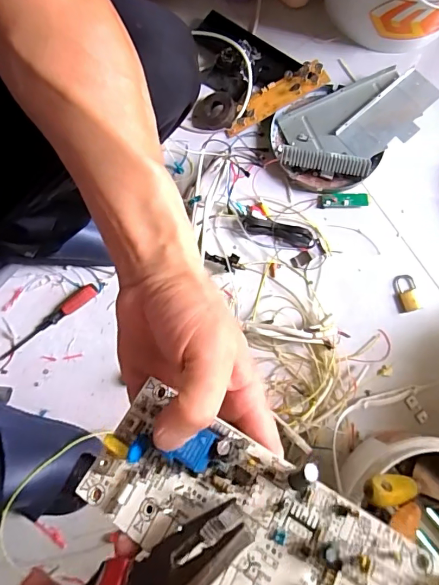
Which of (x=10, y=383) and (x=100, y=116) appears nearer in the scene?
(x=100, y=116)

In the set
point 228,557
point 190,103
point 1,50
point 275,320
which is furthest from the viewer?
point 275,320

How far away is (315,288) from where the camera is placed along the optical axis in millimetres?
712

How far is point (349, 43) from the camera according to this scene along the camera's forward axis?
2.444ft

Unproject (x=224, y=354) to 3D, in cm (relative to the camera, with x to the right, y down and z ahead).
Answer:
(0.6, 2.8, 24.3)

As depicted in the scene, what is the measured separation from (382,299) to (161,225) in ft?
1.74

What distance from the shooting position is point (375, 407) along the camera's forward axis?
2.251ft

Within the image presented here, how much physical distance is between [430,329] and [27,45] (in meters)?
0.67

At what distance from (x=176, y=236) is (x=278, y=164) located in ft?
1.62

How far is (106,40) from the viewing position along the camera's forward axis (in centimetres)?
25.2

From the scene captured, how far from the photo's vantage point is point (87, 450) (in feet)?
2.28

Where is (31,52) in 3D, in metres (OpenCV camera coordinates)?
(-0.112, -0.147, 0.250)

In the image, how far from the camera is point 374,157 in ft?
2.31

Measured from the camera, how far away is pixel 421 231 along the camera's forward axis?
71.3 cm

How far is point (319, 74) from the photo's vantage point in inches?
26.88

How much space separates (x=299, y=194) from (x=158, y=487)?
21.95 inches

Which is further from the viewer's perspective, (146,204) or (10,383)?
(10,383)

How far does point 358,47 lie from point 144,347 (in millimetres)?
753

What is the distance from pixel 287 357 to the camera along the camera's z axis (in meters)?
0.71

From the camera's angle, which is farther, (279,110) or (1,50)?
(279,110)

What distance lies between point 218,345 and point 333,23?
76.5 cm

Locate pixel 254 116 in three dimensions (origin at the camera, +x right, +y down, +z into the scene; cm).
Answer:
(6.7, -32.2, 72.7)

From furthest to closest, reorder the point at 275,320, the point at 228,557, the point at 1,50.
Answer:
the point at 275,320
the point at 1,50
the point at 228,557
